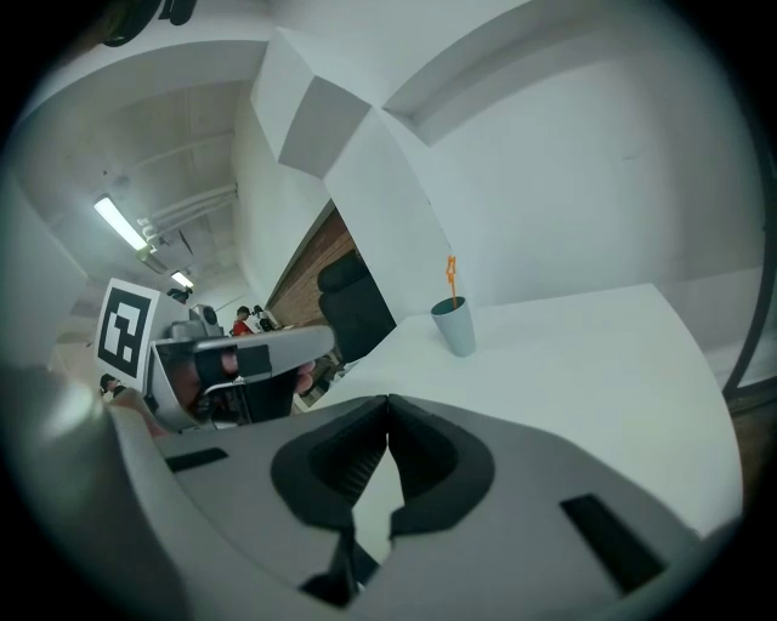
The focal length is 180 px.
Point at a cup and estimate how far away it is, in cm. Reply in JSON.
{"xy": [457, 324], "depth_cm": 34.6}
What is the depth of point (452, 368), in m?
0.370
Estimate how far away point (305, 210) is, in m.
1.011
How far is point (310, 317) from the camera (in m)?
2.378
